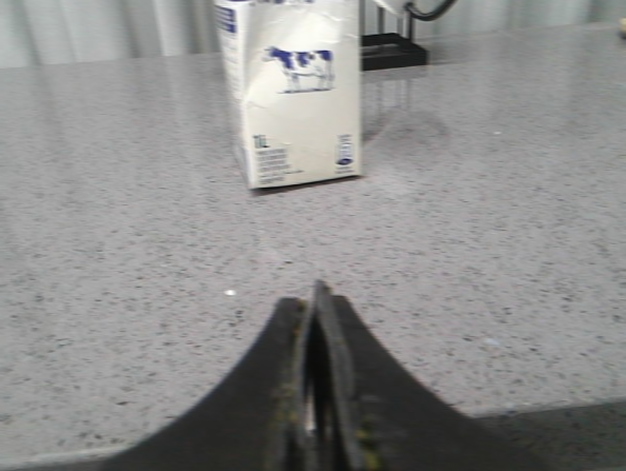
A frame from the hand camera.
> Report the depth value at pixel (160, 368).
Approx. 20.1 cm.
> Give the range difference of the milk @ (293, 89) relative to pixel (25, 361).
Approx. 8.4 cm.
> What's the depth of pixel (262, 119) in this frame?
Approx. 29.7 cm.
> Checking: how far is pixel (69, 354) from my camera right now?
Approx. 21.1 cm.
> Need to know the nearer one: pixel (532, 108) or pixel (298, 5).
Pixel (298, 5).
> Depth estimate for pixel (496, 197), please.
Approx. 30.2 cm.
